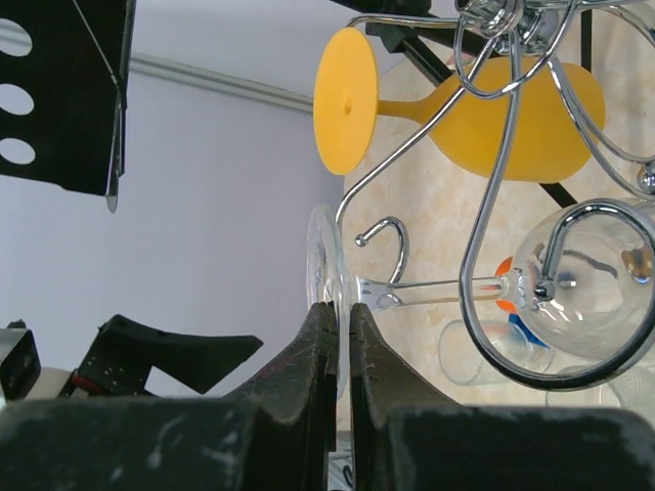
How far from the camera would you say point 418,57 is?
34.3 cm

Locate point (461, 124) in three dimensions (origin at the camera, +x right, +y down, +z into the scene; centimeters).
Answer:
(7.8, -7.0, 25.2)

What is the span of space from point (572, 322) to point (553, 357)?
35.3 cm

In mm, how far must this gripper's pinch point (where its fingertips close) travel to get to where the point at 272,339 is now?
831

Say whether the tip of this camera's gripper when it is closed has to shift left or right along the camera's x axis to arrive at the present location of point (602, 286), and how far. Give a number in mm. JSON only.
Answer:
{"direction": "right", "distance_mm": 99}

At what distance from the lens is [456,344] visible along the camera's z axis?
612 millimetres

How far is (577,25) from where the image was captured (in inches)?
18.90

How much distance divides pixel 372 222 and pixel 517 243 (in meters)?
0.36

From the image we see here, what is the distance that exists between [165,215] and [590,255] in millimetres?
830

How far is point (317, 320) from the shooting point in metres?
0.12

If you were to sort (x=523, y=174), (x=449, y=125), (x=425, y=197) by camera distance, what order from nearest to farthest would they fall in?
(x=449, y=125)
(x=523, y=174)
(x=425, y=197)

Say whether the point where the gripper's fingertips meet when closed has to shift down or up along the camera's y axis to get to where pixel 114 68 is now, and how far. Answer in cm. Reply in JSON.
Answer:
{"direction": "up", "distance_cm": 13.3}

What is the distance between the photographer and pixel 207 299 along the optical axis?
2.957 ft

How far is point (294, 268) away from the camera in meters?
0.98

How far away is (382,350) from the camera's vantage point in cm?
9.9

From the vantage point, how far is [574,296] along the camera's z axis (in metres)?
0.17

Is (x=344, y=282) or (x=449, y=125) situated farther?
(x=449, y=125)

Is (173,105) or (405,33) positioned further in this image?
(173,105)

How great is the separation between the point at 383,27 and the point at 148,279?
0.68 metres

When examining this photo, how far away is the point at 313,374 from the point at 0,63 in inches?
12.55

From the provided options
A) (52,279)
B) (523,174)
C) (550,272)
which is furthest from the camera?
(52,279)

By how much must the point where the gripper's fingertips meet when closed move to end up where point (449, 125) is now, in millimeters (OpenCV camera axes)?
(66, -91, 105)

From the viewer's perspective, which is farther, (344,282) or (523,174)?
(523,174)

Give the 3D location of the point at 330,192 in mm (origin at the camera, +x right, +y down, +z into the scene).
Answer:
(8, -122, 1032)

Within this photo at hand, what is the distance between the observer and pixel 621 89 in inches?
16.92

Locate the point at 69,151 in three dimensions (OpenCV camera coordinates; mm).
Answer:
(-191, -69, 338)
